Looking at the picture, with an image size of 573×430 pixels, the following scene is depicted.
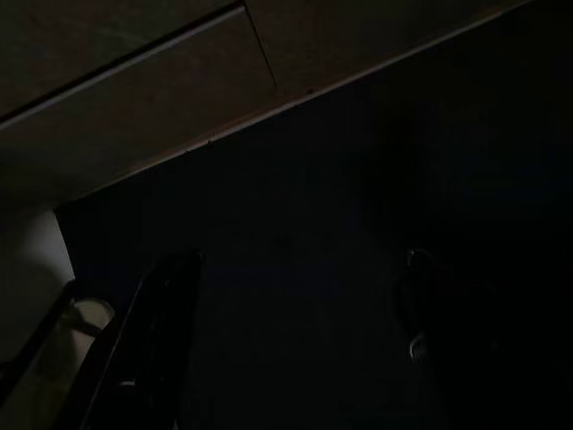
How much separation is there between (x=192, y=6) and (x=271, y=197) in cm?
38.9

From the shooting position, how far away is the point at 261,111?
64.1 cm

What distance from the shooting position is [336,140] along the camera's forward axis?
0.685 metres

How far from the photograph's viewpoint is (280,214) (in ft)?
2.271

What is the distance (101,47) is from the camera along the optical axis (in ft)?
1.124

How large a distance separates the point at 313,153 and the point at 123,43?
0.389 metres

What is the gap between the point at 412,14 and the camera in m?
0.502

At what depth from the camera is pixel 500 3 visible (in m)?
0.582

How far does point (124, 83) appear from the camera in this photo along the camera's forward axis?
40.7 centimetres

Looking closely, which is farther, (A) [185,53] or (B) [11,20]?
(A) [185,53]

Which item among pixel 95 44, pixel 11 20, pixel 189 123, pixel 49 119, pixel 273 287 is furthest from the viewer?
pixel 273 287

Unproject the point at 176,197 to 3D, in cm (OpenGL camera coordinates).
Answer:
(-19.1, 3.2, -71.4)

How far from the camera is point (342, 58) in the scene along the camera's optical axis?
54.9cm

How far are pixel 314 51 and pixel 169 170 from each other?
1.132ft

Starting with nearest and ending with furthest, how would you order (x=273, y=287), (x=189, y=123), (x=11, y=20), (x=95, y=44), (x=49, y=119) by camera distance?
1. (x=11, y=20)
2. (x=95, y=44)
3. (x=49, y=119)
4. (x=189, y=123)
5. (x=273, y=287)

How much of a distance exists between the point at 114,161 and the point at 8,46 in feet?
1.030

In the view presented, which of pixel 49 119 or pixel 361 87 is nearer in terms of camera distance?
pixel 49 119

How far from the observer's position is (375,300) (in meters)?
0.669

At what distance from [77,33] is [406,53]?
482mm

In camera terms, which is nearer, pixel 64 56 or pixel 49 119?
pixel 64 56

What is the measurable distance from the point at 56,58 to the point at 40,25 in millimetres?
42

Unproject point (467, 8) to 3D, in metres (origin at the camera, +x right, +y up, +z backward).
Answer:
(0.242, 0.277, -0.553)

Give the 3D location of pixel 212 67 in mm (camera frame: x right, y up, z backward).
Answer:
(-80, 160, -443)
